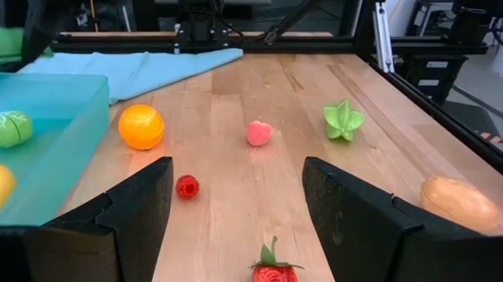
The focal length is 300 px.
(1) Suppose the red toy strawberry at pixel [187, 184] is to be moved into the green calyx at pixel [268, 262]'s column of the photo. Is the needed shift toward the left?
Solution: no
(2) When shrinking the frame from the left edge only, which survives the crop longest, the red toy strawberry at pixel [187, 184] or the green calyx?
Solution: the green calyx
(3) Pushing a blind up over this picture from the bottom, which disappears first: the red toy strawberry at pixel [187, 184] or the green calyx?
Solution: the green calyx
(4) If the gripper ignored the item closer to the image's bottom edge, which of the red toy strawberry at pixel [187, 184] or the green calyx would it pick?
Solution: the red toy strawberry
